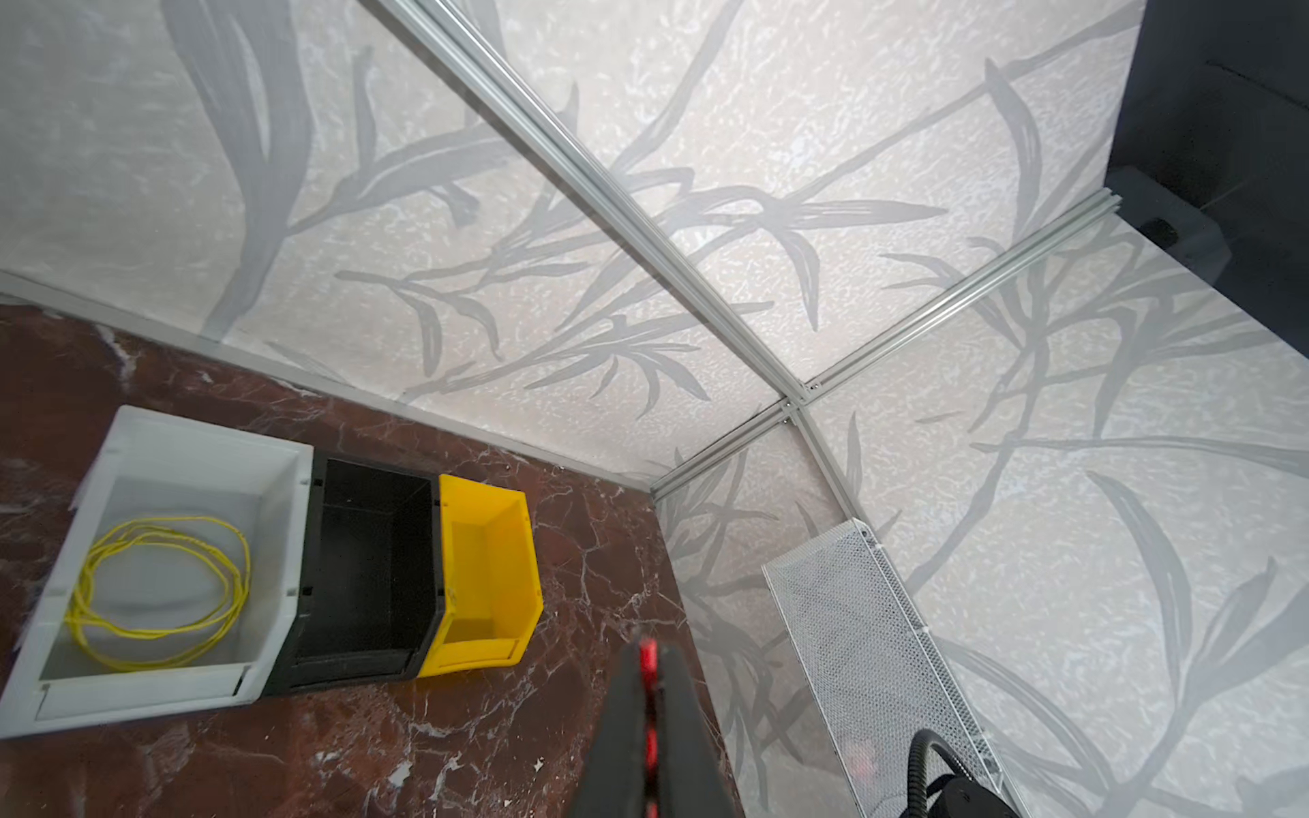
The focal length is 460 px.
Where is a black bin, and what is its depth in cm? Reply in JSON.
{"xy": [370, 609], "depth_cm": 45.5}
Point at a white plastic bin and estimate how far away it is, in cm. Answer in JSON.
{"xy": [174, 467], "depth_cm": 37.0}
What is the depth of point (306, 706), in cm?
38.2
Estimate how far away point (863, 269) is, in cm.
72.8
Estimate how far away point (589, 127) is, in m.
0.444
